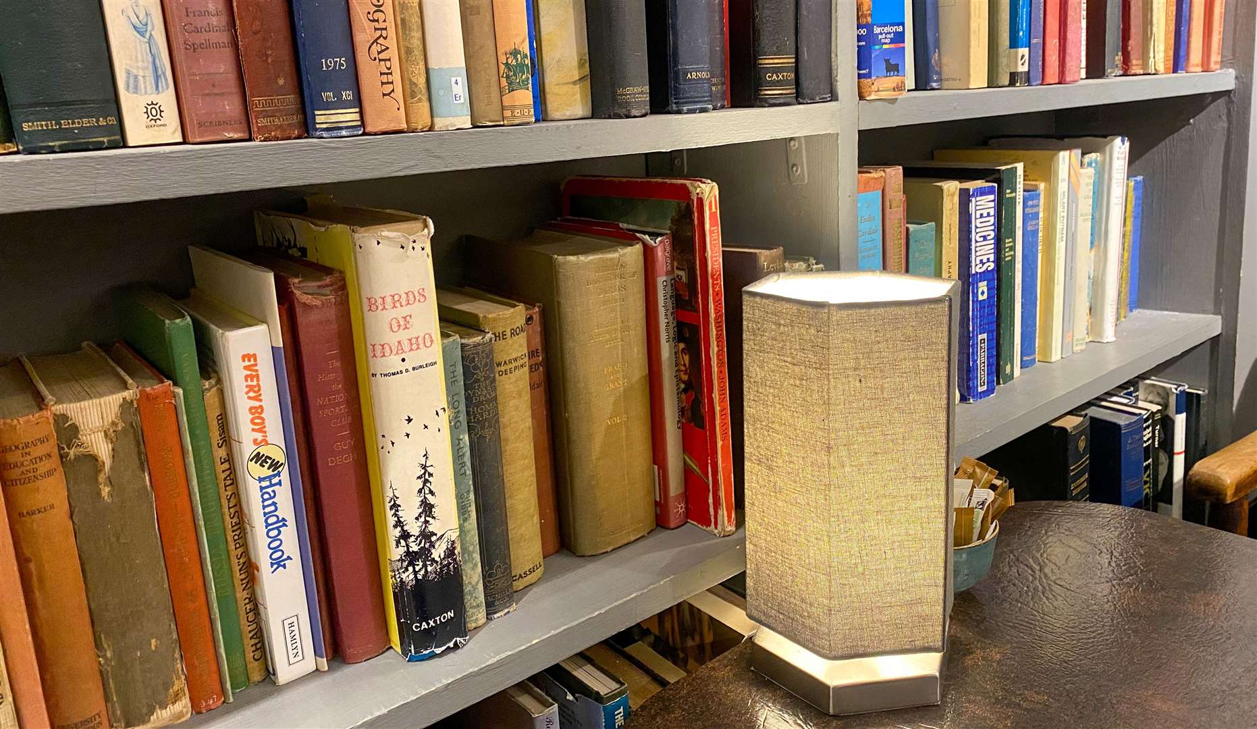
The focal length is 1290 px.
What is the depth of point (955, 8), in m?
1.01
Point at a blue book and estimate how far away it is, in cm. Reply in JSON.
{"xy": [979, 288], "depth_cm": 114.7}
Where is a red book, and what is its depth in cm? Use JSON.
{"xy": [332, 447], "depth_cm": 72.9}
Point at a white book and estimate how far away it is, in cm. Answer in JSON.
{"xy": [263, 306], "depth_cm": 70.4}
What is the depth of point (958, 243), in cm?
112.7
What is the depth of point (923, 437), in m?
0.72
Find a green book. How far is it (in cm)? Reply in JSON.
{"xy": [182, 370], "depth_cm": 69.1}
